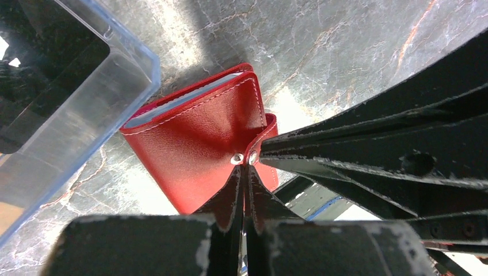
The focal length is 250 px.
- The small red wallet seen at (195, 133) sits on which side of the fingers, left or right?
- left
